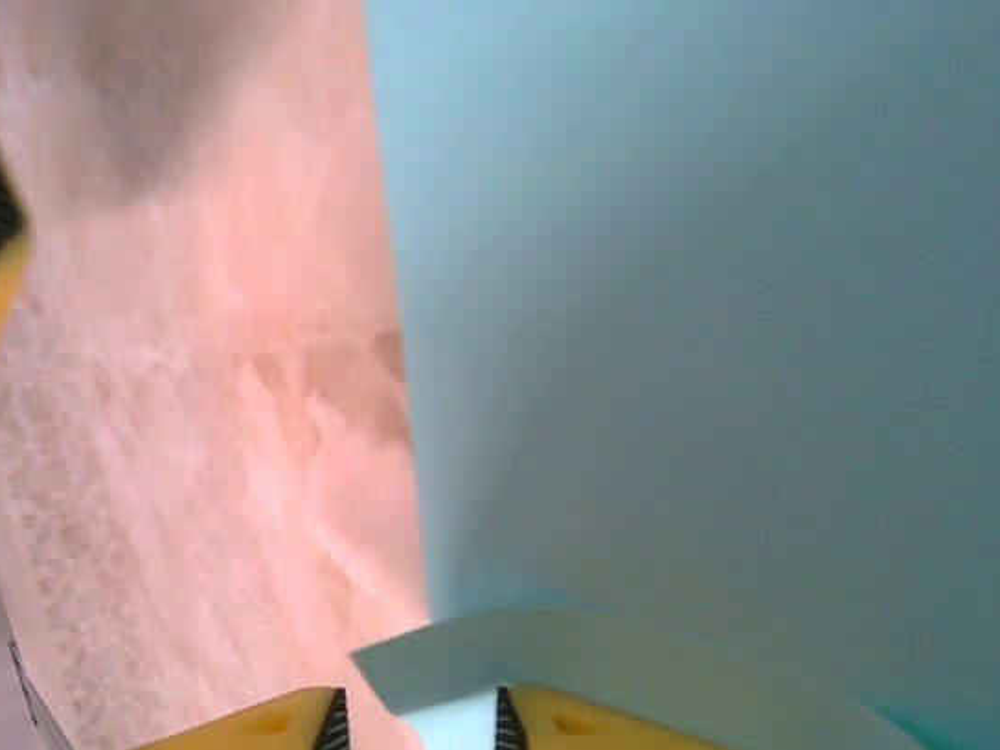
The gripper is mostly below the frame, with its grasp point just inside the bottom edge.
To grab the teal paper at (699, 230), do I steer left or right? right
